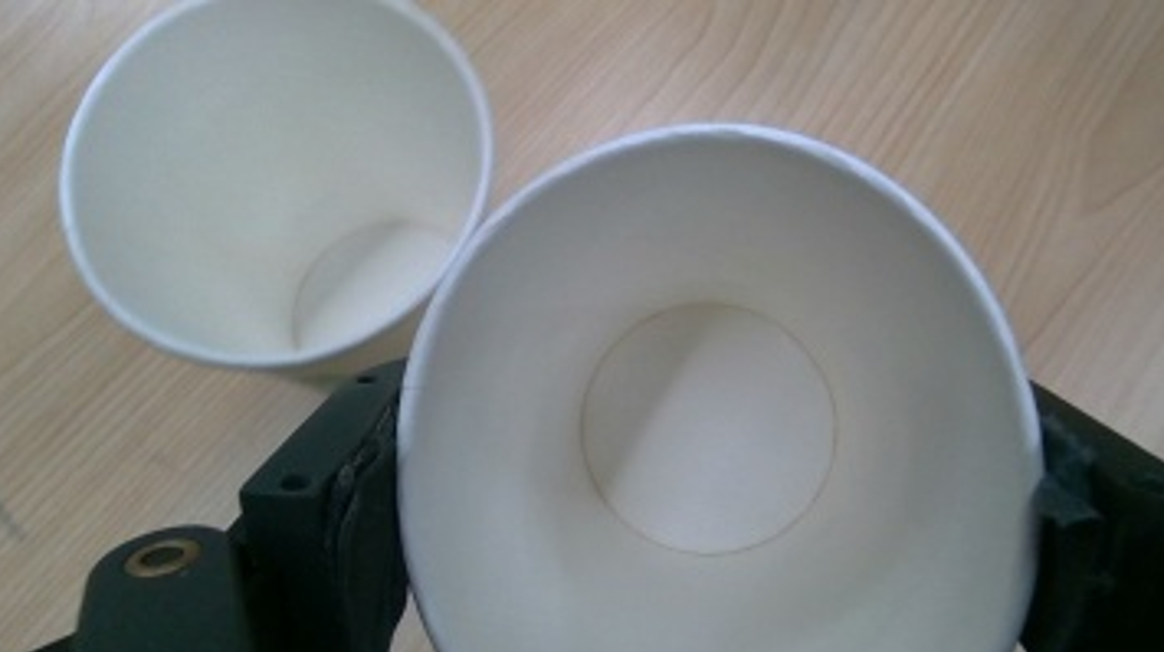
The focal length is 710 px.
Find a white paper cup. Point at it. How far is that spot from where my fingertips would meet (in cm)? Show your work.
Where the fingertips would meet: pixel (670, 406), depth ≈ 11.2 cm
White paper cup: pixel (719, 443), depth ≈ 12.7 cm
Forward = object depth − fingertip depth = 12.7 − 11.2 = 1.5 cm
Right of the fingertips ≈ 1.0 cm
Down from the fingertips ≈ 0.7 cm
Total distance = √(forward² + right² + down²) = √(1.5² + 1.0² + 0.7²) = 1.9 cm
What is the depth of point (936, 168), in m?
0.21
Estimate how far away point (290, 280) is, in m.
0.19
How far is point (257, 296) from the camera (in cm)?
17.5
